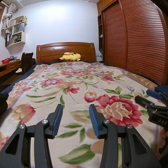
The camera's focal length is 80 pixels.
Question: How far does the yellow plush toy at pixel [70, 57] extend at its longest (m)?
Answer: approx. 0.399 m

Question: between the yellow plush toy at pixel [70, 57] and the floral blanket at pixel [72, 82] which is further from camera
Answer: the yellow plush toy

